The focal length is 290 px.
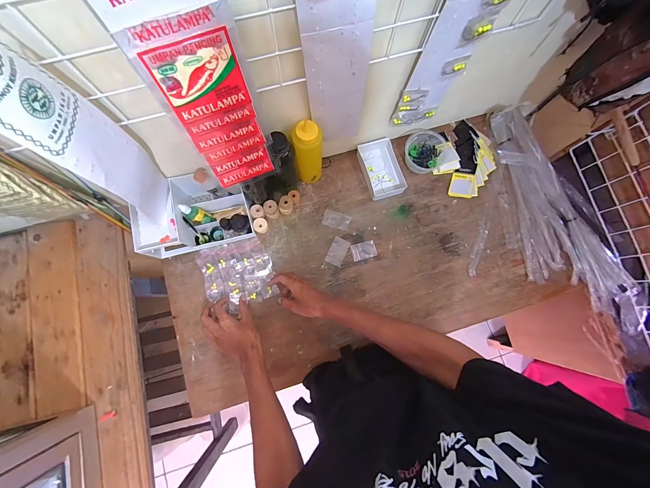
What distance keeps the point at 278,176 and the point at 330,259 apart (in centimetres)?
22.5

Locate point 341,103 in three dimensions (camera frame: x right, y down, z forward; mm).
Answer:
(30, -254, 521)

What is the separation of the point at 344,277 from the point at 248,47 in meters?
0.475

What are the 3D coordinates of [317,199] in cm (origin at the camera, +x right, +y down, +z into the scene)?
(-1.9, -11.0, 71.4)

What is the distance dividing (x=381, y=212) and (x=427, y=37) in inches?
14.09

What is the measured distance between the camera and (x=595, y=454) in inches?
8.71

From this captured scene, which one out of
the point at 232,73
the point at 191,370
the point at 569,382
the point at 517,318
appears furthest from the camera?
the point at 569,382

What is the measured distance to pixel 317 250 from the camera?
0.688 meters

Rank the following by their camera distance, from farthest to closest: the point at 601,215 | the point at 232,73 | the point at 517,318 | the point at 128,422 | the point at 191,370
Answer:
the point at 517,318 > the point at 601,215 > the point at 191,370 > the point at 128,422 > the point at 232,73

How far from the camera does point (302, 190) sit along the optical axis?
28.23 inches

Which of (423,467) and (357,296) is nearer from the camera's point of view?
(423,467)

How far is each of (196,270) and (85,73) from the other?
418 mm

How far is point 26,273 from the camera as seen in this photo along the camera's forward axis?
580 mm

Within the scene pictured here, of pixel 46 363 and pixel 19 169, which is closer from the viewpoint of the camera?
pixel 19 169

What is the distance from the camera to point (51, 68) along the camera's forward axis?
1.087 feet

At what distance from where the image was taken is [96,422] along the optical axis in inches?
20.64

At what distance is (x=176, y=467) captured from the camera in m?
1.234

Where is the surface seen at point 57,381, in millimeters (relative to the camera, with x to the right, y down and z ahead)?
(-503, 258, 542)

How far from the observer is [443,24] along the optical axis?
41.5 centimetres

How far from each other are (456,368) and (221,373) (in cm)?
48.3

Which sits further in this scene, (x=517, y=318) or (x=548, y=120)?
(x=517, y=318)

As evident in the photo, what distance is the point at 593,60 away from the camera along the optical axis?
512 millimetres
